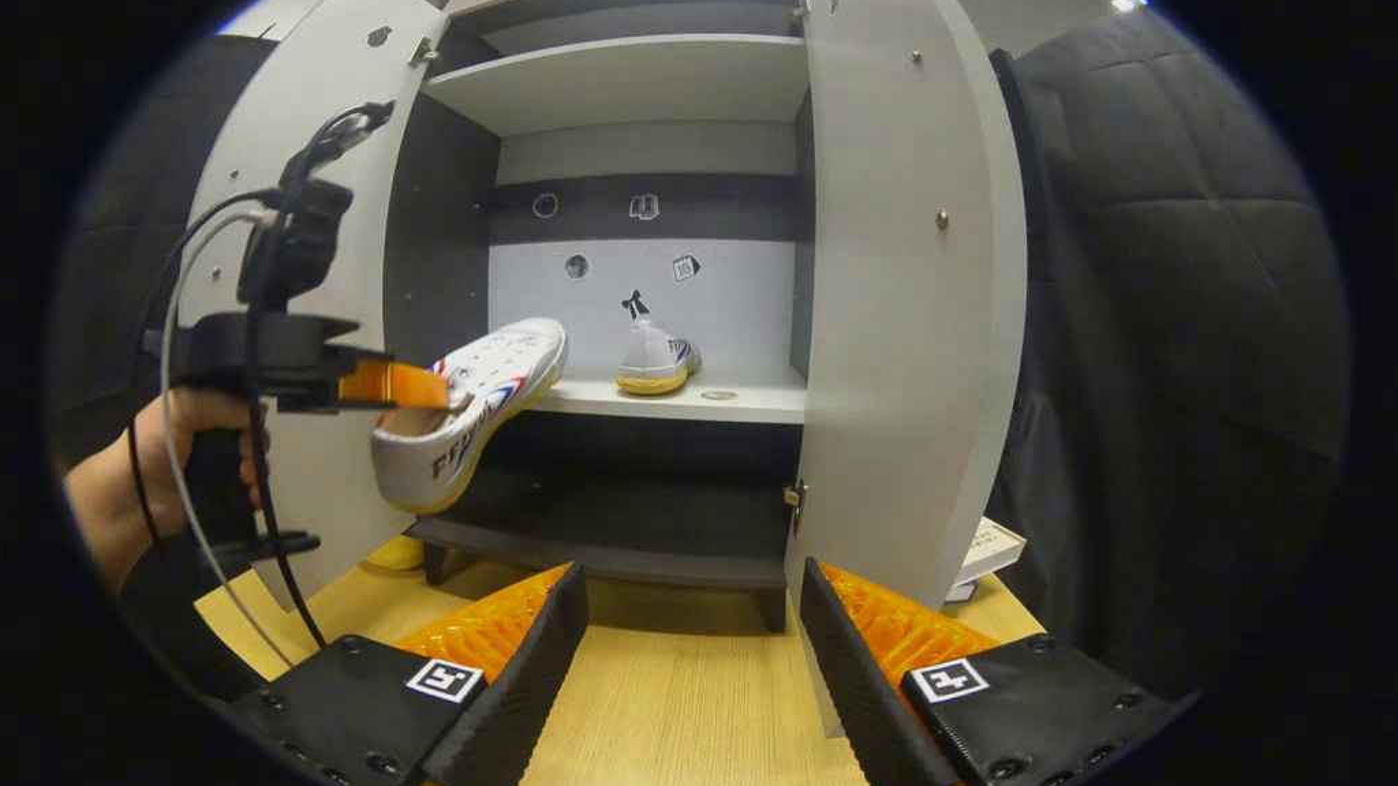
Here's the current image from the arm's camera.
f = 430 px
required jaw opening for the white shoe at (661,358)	7 cm.
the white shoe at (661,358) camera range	41 cm.
